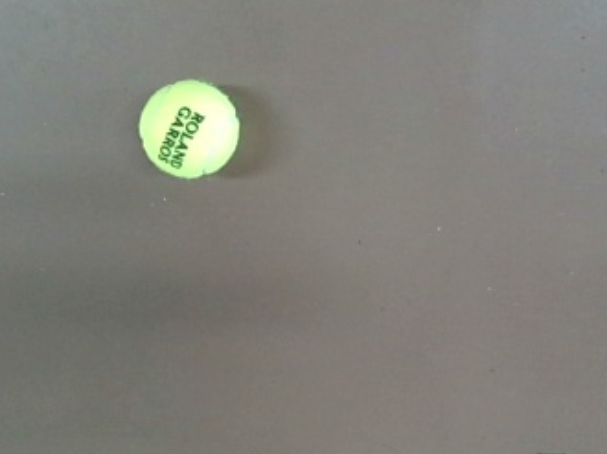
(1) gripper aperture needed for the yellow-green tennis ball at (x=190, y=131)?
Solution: 68 mm
